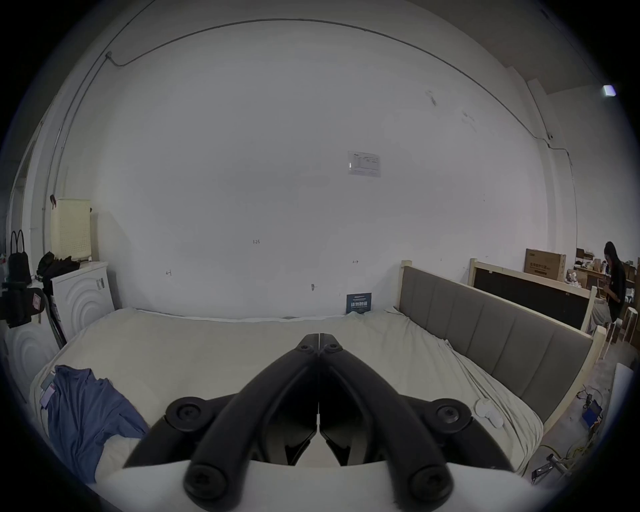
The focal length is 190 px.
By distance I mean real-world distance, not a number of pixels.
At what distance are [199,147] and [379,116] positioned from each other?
1.248 metres

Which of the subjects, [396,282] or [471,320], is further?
[396,282]

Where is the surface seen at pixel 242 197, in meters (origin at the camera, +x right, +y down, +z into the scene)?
(-0.460, -0.350, 1.025)

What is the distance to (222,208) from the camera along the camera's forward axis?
101.4 cm

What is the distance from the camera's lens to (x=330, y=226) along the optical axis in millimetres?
1138

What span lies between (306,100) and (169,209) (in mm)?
1149

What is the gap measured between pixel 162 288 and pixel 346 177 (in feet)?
4.752

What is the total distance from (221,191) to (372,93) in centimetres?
128.6

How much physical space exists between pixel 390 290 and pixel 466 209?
3.355ft

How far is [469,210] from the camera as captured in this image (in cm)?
131.4

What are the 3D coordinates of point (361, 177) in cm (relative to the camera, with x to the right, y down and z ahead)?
(26.3, -50.4, 112.5)

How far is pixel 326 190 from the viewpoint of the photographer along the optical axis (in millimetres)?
1103

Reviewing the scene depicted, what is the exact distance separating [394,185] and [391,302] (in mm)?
821

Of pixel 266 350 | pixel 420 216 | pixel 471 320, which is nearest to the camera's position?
pixel 471 320

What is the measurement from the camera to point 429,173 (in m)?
1.200

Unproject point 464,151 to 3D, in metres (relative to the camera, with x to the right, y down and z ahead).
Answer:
(1.336, -0.965, 1.232)

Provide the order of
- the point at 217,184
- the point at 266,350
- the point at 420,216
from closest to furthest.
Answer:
the point at 266,350, the point at 217,184, the point at 420,216

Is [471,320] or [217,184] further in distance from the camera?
[217,184]

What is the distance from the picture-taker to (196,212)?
985mm

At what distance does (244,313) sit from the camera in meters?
1.118

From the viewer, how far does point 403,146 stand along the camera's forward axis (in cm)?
114.0

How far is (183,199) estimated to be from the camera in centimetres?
95.6

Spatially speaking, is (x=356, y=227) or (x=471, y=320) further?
(x=356, y=227)
